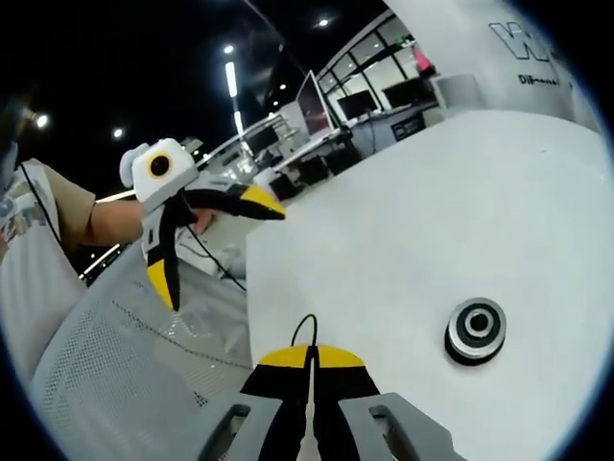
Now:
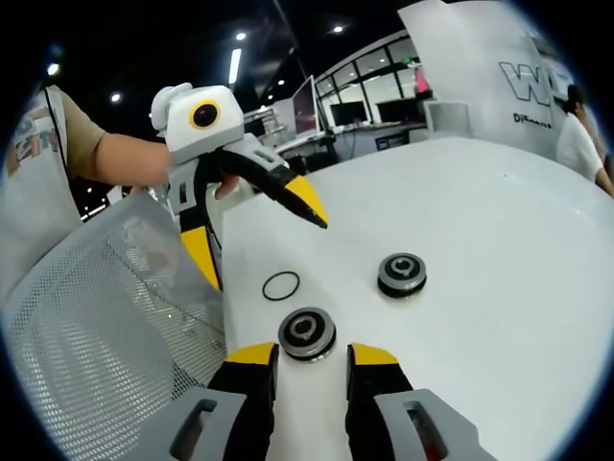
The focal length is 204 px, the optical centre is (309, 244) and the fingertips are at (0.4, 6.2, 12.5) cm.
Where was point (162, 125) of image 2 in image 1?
[130, 183]
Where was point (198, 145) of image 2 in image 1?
[160, 193]
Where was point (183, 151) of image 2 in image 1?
[150, 200]
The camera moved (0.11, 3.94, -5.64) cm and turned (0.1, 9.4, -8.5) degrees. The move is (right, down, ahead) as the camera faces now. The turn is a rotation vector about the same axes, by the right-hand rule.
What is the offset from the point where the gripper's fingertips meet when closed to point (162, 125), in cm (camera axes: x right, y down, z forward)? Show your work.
In image 1: (130, 183)
Lens distortion: too large to triangulate
Depth: about 13.8 cm
Right of the camera: about -14.8 cm
Down from the camera: about -12.0 cm
From the fingertips = (right, down, depth) - fingertips = (-14.8, -12.0, 13.8) - (0.4, 6.2, 12.5) = (-15.2, -18.2, 1.3) cm
Between the fingers? no
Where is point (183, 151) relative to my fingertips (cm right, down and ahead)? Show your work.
In image 1: (150, 200)
Lens distortion: significant, but it mostly cancels in the depth
With the camera's turn undone = (150, 200) rotated by (-0.1, -9.4, 8.5) degrees = (98, 164)
Disparity in x = 98 - 183 = -85 px
Pixels from centre = 98 - 309 = -211 px
Depth = (focal length * move right - pixels from centre * move ahead) / disparity = (204 * 0.11 - (-211) * (-5.64)) / (-85) = (22.44 - 1190.04) / (-85) = -1167.6 / (-85) = 13.7 cm
Right of the camera: about -10.8 cm
Down from the camera: about -7.9 cm
From the fingertips = (right, down, depth) - fingertips = (-10.8, -7.9, 13.7) - (0.4, 6.2, 12.5) = (-11.2, -14.1, 1.2) cm
Between the fingers? no
